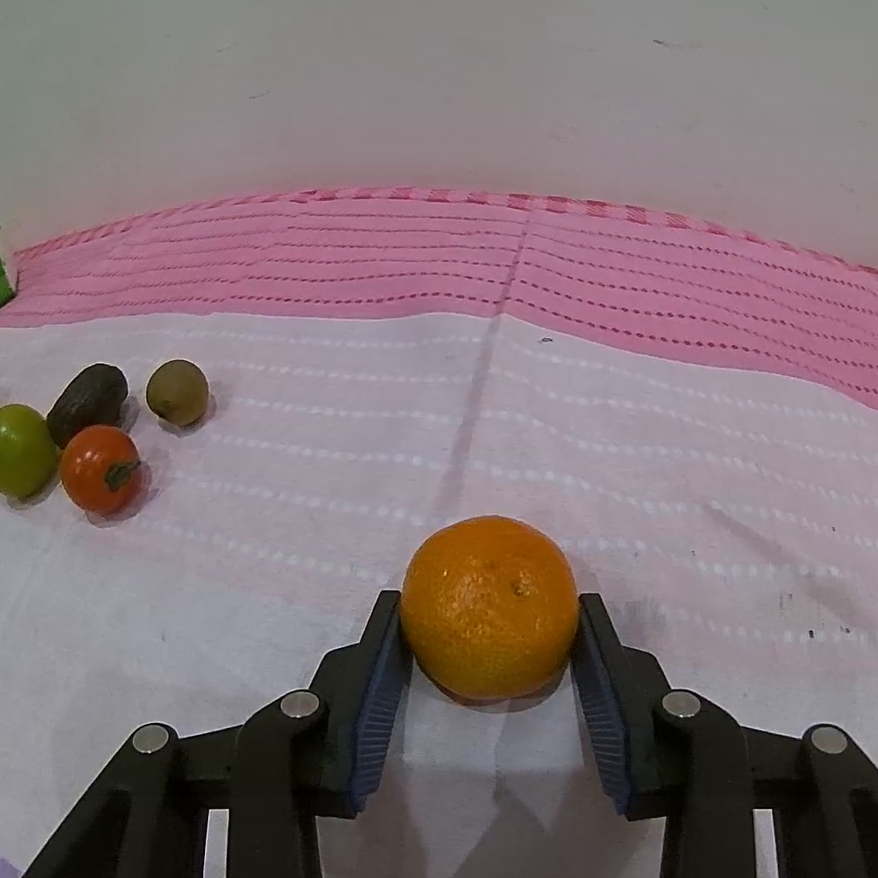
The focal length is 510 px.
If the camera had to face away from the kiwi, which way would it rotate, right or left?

right

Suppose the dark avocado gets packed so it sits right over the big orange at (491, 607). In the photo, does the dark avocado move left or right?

right

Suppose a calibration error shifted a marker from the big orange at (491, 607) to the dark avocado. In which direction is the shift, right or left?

left

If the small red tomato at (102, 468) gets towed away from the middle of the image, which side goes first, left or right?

left

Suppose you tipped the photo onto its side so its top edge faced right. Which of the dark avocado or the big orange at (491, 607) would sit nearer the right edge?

the dark avocado

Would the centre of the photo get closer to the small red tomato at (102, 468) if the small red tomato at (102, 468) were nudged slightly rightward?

yes

